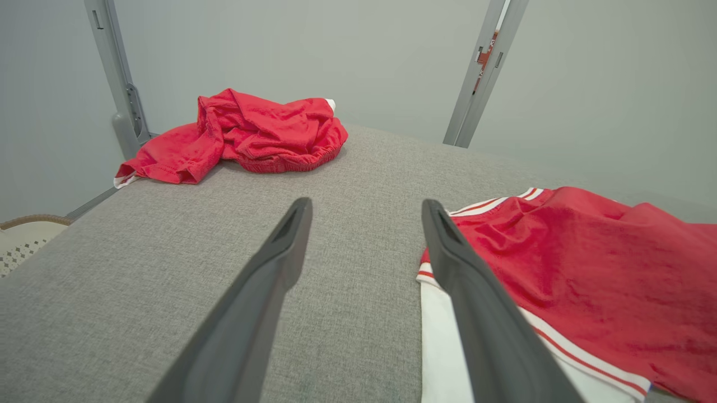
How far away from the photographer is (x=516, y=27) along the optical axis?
0.601 meters

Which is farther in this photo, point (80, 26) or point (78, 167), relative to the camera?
point (78, 167)

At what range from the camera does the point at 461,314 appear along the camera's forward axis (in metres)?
0.071

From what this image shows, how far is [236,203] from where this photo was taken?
10.40 inches

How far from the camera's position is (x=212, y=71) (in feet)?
2.536

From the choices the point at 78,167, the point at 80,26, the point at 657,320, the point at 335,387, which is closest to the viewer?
the point at 335,387

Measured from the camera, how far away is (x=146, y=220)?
23.8cm

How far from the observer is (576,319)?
194 millimetres

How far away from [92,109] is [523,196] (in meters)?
0.833

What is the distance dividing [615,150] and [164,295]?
0.984 meters

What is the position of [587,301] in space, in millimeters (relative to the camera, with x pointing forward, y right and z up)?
(195, 170, -81)

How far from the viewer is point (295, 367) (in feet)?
0.537

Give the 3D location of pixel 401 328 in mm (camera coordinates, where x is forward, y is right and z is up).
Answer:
(188, 30, -95)

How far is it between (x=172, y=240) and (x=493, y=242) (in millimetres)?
277

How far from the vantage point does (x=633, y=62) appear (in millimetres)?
590

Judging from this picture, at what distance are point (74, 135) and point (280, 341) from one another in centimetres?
69.4

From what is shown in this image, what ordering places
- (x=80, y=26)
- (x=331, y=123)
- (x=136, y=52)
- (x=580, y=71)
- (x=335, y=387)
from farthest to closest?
(x=136, y=52) → (x=580, y=71) → (x=80, y=26) → (x=331, y=123) → (x=335, y=387)

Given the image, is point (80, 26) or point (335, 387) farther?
point (80, 26)

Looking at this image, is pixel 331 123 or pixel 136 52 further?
pixel 136 52

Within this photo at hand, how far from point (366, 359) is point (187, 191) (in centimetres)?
23.3

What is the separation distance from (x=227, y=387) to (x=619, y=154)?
0.985 m

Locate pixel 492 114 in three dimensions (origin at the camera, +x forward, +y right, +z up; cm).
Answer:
(71.1, 35.3, 20.6)

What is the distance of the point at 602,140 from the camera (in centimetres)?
69.3
